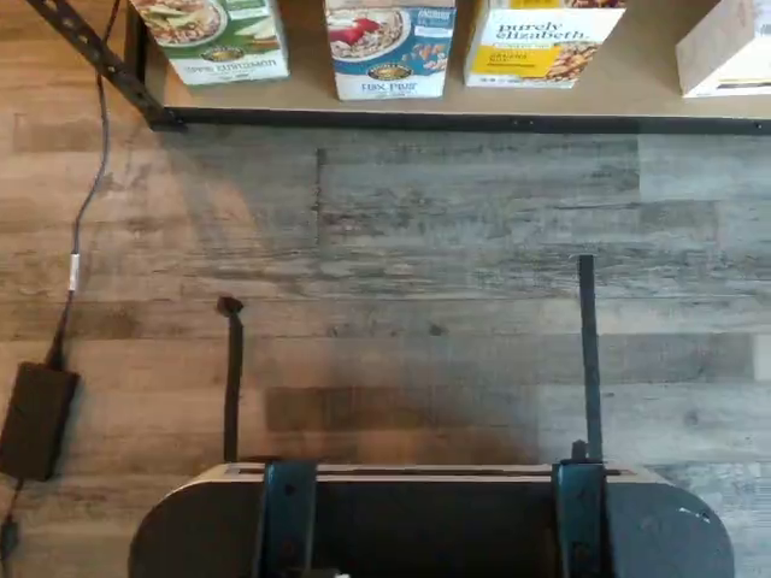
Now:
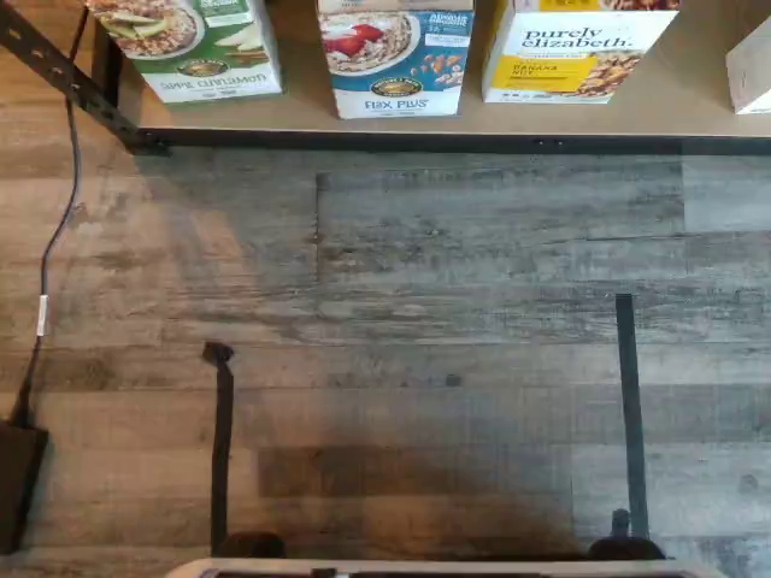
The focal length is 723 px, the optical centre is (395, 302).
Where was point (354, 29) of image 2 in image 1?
[355, 22]
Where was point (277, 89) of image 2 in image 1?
[285, 73]
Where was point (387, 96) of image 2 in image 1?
[381, 80]
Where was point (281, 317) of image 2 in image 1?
[286, 274]
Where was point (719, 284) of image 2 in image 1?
[669, 247]
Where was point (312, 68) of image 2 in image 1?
[317, 54]
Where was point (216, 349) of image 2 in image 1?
[228, 303]
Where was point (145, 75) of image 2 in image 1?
[172, 60]
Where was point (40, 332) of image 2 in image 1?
[72, 287]
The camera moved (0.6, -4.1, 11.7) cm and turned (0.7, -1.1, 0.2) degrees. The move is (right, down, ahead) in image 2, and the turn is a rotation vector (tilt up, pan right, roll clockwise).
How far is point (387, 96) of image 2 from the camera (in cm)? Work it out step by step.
In image 1: (381, 80)
Lens distortion: small
Without the rotation = (381, 80) rotated by (-0.7, 1.1, -0.2) degrees = (394, 90)
Parallax in x = 394 - 387 = 7 px, too small to triangulate
Depth by eye ≈ 70.6 cm
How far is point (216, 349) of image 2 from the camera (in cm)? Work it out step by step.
In image 1: (228, 303)
Lens distortion: small
Without the rotation = (228, 303) rotated by (-0.7, 1.1, -0.2) degrees = (243, 312)
Parallax in y = 312 - 349 = -37 px
Pixels from centre = 312 - 302 = 10 px
Depth = (focal length × move down - pixels from centre × move ahead) / parallax = (723 × (-4.1) - 10 × 11.7) / (-37) = (-2964.3 - 117) / (-37) = -3081.3 / (-37) = 83.3 cm
